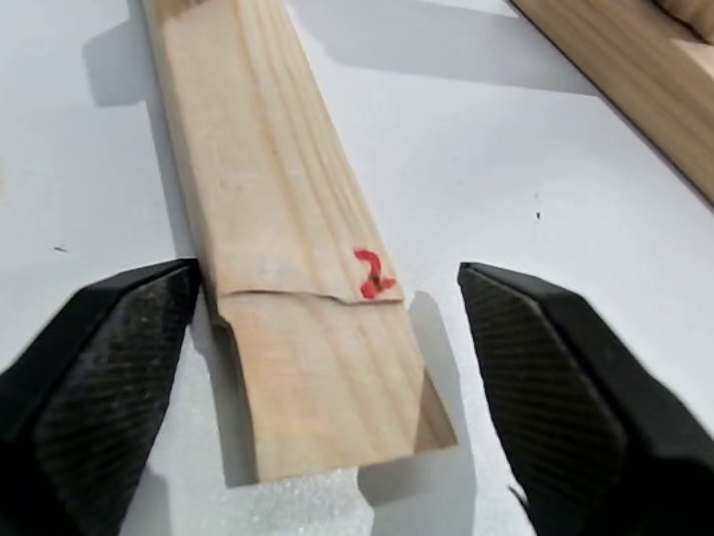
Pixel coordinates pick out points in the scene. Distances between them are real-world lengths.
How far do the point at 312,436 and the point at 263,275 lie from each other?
34mm

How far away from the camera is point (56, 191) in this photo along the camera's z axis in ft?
0.318

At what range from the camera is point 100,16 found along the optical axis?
12.2 centimetres

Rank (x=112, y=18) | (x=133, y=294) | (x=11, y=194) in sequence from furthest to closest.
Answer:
(x=112, y=18) > (x=11, y=194) > (x=133, y=294)

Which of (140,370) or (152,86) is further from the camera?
(152,86)

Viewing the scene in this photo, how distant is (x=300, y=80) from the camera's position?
0.114m

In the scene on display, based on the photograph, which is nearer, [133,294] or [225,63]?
[133,294]

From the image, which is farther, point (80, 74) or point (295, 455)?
point (80, 74)

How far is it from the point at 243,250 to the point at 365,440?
0.047m

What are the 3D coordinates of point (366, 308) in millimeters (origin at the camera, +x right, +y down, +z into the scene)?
(2, 9, 91)

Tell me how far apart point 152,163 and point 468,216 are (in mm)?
93

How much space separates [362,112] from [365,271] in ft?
0.212

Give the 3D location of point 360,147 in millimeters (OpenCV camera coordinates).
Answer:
(1, -38, 126)

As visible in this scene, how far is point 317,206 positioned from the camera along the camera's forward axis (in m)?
0.098

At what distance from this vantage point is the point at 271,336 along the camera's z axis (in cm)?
8.1

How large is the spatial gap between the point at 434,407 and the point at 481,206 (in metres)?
0.069

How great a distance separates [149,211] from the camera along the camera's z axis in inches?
3.98

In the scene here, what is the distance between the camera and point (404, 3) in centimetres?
16.6

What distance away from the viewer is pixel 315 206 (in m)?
0.098

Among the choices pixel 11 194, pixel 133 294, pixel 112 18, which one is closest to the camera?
pixel 133 294

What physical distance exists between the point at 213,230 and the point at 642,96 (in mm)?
171

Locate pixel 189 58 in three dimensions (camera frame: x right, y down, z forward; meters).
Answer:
(-0.045, -0.057, 0.106)

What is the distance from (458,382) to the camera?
10.2cm
